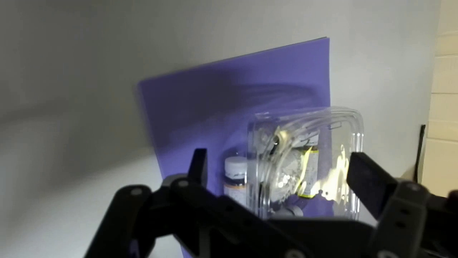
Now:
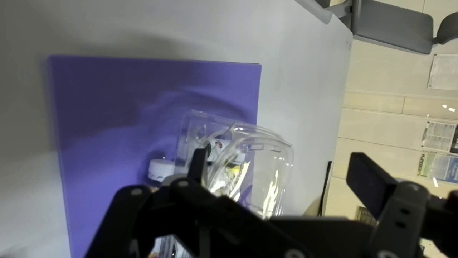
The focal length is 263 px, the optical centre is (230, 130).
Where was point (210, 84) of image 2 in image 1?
[276, 71]
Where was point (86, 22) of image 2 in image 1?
[161, 44]
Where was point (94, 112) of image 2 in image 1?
[179, 120]
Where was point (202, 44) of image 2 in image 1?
[264, 33]
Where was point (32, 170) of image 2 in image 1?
[142, 176]
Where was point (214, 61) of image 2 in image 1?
[278, 47]
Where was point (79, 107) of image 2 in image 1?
[167, 118]
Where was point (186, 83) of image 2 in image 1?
[253, 76]
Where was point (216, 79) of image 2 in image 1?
[282, 65]
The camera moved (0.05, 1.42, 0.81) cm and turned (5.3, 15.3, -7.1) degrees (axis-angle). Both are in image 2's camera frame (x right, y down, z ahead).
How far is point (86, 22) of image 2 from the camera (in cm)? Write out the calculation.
Match in image 1: (161, 44)
Lens distortion: small
Corrected for the turn = (161, 44) rotated by (-5.3, -15.3, 7.1) degrees = (93, 50)
Shift in y = 50 - 22 = 28 px
Pixels from centre = 50 - 130 = -80 px
Depth = (focal length * move down - pixels from centre * move ahead) / shift = (263 * 1.42 - (-80) * 0.81) / 28 = (373.46 - (-64.8)) / 28 = 438.26 / 28 = 15.7 cm
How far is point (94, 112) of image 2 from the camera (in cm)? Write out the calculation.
Match in image 1: (179, 120)
Lens distortion: small
Corrected for the turn = (179, 120) rotated by (-5.3, -15.3, 7.1) degrees = (101, 133)
Shift in y = 133 - 112 = 21 px
Pixels from centre = 133 - 130 = 3 px
Depth = (focal length * move down - pixels from centre * move ahead) / shift = (263 * 1.42 - 3 * 0.81) / 21 = (373.46 - 2.43) / 21 = 371.03 / 21 = 17.7 cm
